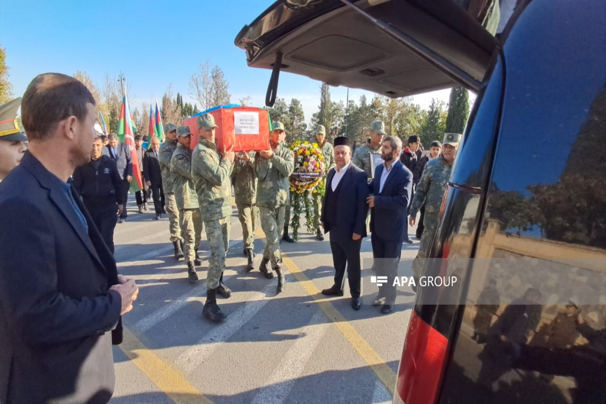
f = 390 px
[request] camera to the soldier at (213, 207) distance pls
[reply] 3.91 metres
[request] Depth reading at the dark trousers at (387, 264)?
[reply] 4.08 metres
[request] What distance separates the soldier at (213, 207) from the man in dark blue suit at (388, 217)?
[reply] 1.77 metres
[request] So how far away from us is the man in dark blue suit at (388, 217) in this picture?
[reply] 3.91 metres
